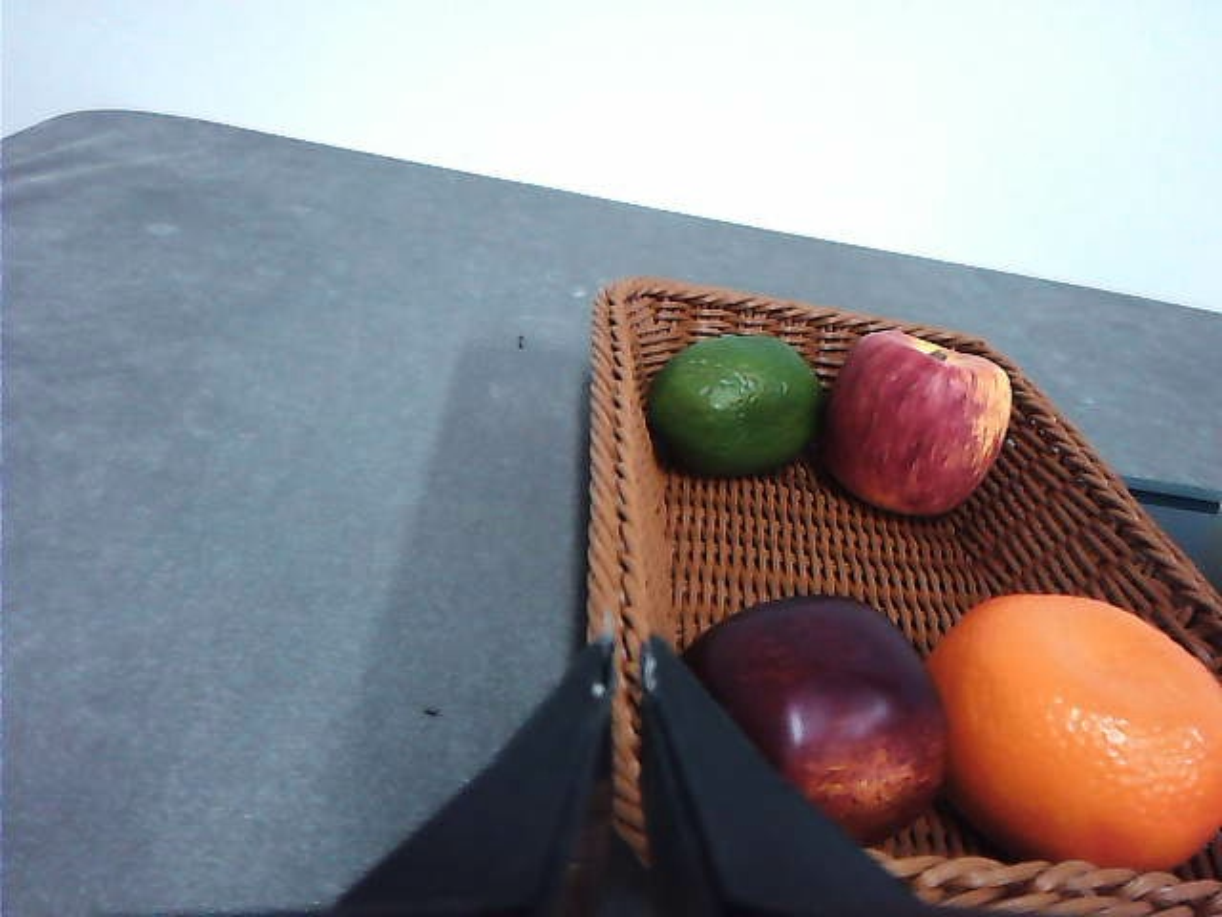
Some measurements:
Q1. With a dark bar growing down from the image's top, would the orange at x=1079, y=726 stay uncovered longer than the green round fruit at x=736, y=402?
A1. Yes

Q2. Does moving the green round fruit at x=736, y=402 leftward, as the camera sees it, eat into the gap between it and the orange at x=1079, y=726?
A2. No

Q3. Working right-to-left across the frame, which of the orange at x=1079, y=726 and the dark red fruit at x=821, y=709 gets handled last, the orange at x=1079, y=726 or the dark red fruit at x=821, y=709?
A3. The dark red fruit

